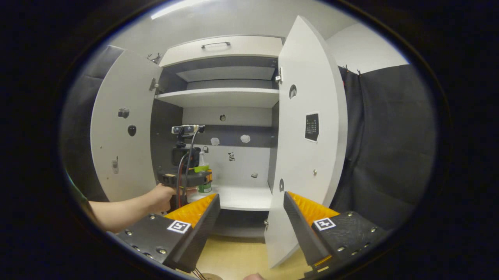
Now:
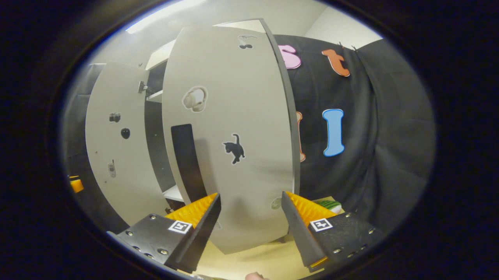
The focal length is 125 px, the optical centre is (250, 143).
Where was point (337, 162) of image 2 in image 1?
hidden
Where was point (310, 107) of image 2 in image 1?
hidden
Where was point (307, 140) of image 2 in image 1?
hidden
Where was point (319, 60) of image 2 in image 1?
hidden
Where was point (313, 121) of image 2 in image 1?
hidden
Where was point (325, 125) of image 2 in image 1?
hidden
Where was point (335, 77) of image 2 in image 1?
hidden
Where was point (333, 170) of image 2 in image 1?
hidden
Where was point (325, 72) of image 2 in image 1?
hidden
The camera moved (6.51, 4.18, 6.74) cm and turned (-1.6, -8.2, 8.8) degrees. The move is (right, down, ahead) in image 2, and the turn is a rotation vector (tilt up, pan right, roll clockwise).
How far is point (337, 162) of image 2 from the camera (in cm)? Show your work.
In image 1: hidden, so can't triangulate
Depth by eye ≈ 65.3 cm
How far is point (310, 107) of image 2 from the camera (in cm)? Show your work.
In image 1: hidden, so can't triangulate
Depth by eye ≈ 60.8 cm
